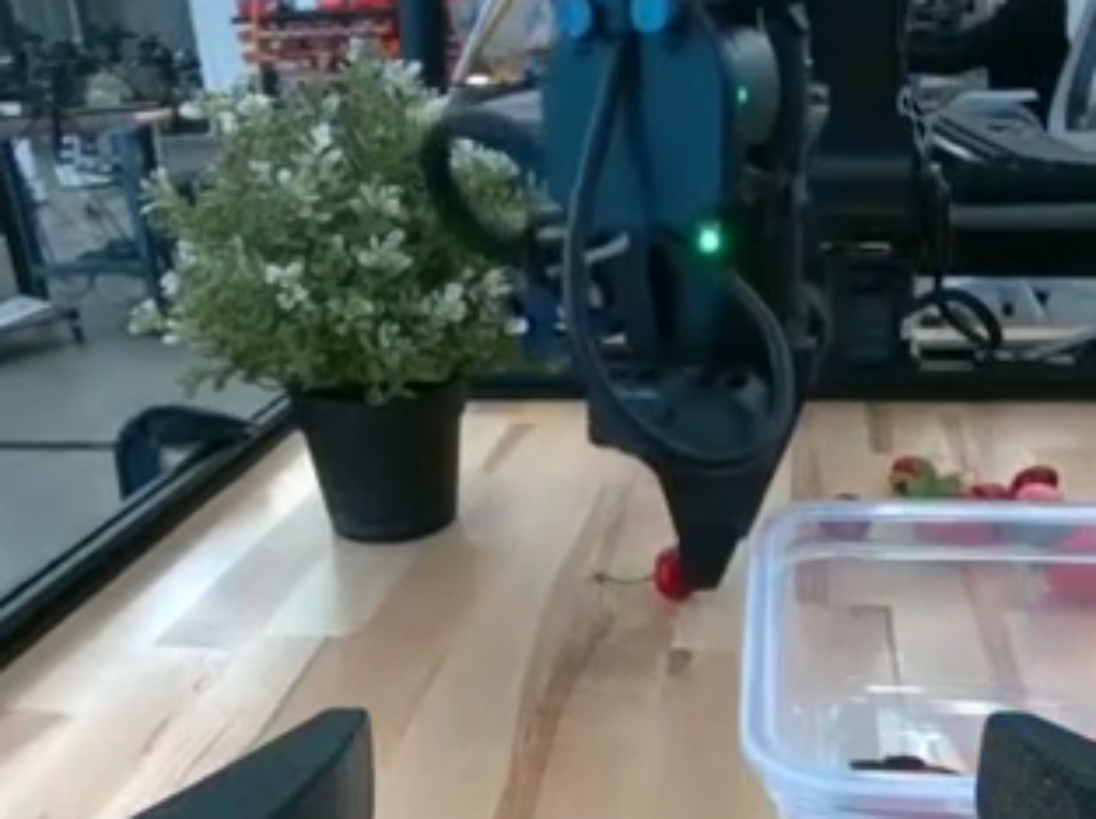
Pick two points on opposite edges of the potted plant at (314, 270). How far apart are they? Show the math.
Actual size ~ 20.8 cm
Opposite edges: (241, 89), (421, 533)
Size in pixels = sqrt((421 - 241)**2 + (533 - 89)**2) = 479 px
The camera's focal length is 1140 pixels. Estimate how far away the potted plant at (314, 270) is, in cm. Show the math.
Depth = focal length * actual size / size in pixels = 1140 * 20.8 / 479 = 49.5 cm
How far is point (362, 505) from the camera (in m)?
0.534
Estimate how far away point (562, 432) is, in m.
0.659
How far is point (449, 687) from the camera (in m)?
0.430
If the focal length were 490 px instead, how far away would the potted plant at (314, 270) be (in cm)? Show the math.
Depth = focal length * actual size / size in pixels = 490 * 20.8 / 479 = 21.3 cm
